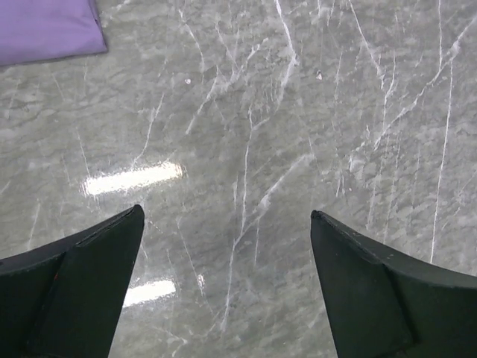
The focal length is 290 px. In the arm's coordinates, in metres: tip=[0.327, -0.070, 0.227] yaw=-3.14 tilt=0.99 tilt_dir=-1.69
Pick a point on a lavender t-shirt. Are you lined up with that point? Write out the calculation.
Lavender t-shirt: pixel (39, 29)
Going straight down, the gripper lands at: (201, 212)
Offset right in the picture ≈ -0.187 m
Offset up in the picture ≈ 0.198 m
Picture right, in the arm's axes = (cos(yaw), sin(yaw)) = (cos(-3.14), sin(-3.14)) = (-1.000, -0.002)
Picture up, in the arm's axes = (-sin(yaw), cos(yaw)) = (0.002, -1.000)
Move = offset right * picture right + offset up * picture up = -0.187 * (-1.000, -0.002) + 0.198 * (0.002, -1.000) = (0.187, -0.198) m
New position = tip + move = (0.327, -0.070) + (0.187, -0.198) = (0.514, -0.268) m
Distance to move = sqrt(0.187^2 + (-0.198)^2) = 0.272 m
Lined up (within 0.02 m)? 0.272 >= 0.02, so no
